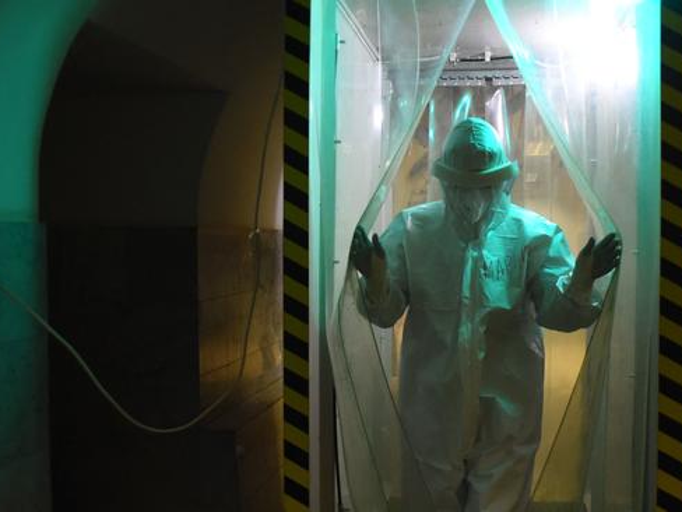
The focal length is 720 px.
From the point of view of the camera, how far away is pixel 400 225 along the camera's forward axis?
7.95 ft

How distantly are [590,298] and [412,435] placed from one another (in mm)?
689

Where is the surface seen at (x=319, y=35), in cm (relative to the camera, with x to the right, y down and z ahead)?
(-7, -69, 227)

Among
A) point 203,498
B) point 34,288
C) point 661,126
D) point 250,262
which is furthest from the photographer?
point 250,262

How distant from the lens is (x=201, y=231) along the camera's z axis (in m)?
3.52

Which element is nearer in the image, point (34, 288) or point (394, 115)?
point (394, 115)

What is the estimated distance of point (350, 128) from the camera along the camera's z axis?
2457 mm

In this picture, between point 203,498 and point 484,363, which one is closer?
point 484,363

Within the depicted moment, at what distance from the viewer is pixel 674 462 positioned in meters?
2.15

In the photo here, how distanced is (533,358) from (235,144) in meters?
2.17

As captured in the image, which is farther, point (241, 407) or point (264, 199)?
point (264, 199)

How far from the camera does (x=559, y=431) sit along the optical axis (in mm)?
2201

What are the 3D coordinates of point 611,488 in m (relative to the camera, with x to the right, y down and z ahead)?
(0.84, 0.73, 2.29)

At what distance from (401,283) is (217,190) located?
66.1 inches

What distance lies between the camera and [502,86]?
3.45 meters

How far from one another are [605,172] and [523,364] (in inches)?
26.4

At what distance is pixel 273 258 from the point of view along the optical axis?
15.3ft

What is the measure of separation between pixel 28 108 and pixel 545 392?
2321 millimetres

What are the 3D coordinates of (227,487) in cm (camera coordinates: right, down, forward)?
(-55, 112, 347)

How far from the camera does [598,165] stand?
2.37 metres

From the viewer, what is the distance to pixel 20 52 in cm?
266

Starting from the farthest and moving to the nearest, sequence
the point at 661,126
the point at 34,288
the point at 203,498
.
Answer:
the point at 203,498, the point at 34,288, the point at 661,126

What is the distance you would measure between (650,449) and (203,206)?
7.52 feet
